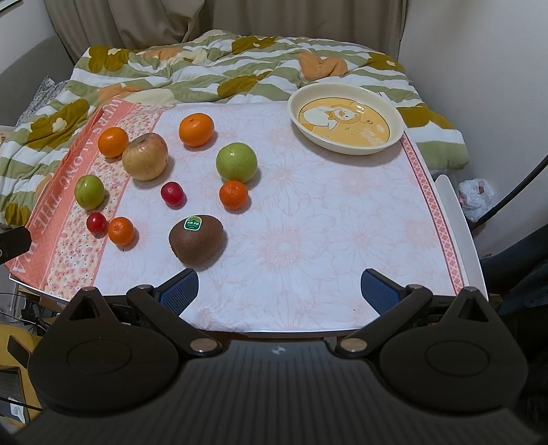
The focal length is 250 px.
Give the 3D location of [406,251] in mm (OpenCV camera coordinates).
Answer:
(160, 51, 287)

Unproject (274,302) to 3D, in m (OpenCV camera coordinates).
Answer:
(-0.003, 0.096, 0.256)

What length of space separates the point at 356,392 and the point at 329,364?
1.1 centimetres

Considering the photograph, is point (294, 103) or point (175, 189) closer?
point (175, 189)

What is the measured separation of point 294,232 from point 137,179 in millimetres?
239

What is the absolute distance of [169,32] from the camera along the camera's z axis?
1.124 meters

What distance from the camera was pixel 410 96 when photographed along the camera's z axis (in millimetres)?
800

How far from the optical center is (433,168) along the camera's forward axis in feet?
1.880

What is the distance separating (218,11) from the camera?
3.609ft

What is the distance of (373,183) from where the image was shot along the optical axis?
1.146 ft

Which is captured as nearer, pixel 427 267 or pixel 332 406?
pixel 332 406

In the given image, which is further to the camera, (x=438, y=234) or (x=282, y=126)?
(x=282, y=126)

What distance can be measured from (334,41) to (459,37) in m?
0.694

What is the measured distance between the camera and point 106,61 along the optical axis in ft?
2.776

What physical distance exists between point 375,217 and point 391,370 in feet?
0.960

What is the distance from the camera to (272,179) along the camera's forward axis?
0.354 m

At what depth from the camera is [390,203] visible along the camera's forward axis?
1.078 feet

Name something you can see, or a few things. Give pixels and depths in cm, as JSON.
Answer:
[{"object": "kiwi", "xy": [196, 239], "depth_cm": 26.1}]
